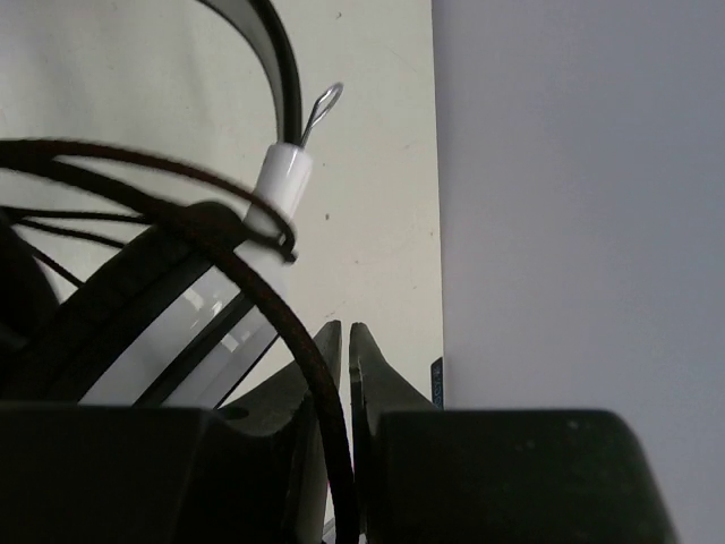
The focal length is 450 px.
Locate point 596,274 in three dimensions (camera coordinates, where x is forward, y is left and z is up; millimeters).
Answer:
(525, -278, 5)

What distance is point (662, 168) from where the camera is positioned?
1.469ft

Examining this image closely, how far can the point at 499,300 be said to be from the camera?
0.627 m

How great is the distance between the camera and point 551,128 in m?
0.510

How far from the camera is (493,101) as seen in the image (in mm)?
545

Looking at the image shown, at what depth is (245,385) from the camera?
43.8 cm

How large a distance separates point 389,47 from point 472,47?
112 millimetres

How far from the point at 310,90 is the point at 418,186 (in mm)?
209

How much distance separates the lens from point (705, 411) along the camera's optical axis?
19.29 inches

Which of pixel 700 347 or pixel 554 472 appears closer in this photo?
pixel 554 472

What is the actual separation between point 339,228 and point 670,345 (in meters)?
0.395

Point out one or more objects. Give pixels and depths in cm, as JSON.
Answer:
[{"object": "glossy white plastic sleeve", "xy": [283, 176], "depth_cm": 15.2}]

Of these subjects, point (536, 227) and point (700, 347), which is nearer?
point (700, 347)

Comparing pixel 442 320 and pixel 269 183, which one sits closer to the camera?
pixel 269 183

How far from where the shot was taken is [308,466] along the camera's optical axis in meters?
0.060

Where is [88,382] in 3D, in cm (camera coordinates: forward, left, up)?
(12.2, 7.6, -2.9)

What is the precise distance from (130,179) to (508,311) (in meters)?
0.493

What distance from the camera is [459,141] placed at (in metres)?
0.594
